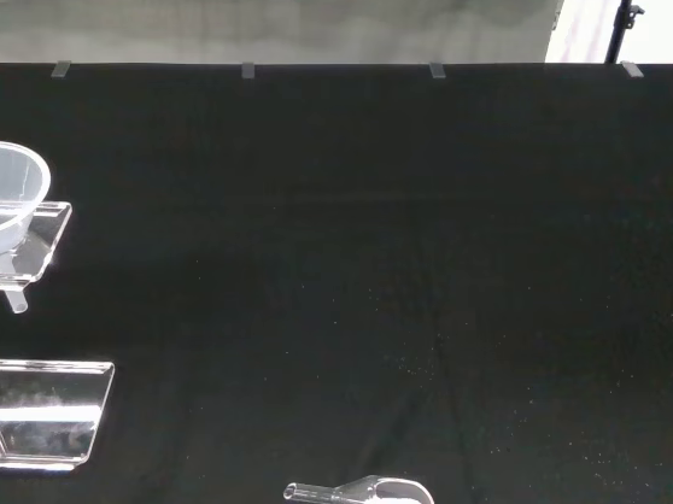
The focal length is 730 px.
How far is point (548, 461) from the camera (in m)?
0.569
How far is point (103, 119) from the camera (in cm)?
92.8
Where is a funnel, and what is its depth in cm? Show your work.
Position in the image: (372, 499)
Edge pixels: (286, 499), (432, 499)
Size in pixels = 432 - 286 = 146 px
Physical size: about 10.4 cm
Depth = focal length * physical size / size in pixels = 730 * 10.4 / 146 = 52.0 cm
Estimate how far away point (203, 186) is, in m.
0.828
